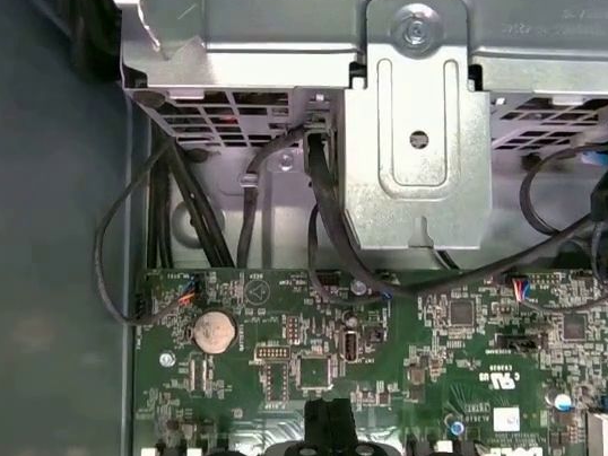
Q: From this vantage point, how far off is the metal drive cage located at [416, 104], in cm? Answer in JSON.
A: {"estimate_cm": 14.7}
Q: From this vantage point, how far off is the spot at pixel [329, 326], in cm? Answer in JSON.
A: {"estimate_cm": 22.3}
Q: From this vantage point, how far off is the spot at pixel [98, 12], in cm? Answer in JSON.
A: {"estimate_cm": 13.6}
